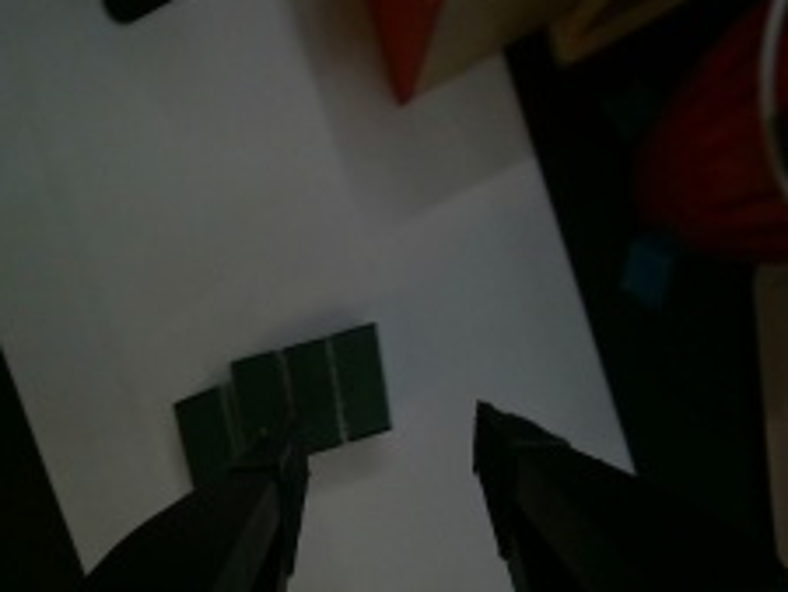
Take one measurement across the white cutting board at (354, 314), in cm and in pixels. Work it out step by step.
Physical size ~ 27.9 cm
Edge pixels: (36, 433), (558, 238)
Size in the image = sqrt((558 - 36)**2 + (433 - 238)**2) = 557 px
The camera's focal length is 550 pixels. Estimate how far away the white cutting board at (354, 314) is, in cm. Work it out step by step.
Distance from the camera = focal length * physical size / size in the image = 550 * 27.9 / 557 = 27.5 cm
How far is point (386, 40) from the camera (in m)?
0.27
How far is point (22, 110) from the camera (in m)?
0.27
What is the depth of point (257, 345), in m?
0.28
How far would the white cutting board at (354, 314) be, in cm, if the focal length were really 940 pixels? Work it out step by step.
Distance from the camera = focal length * physical size / size in the image = 940 * 27.9 / 557 = 47.1 cm
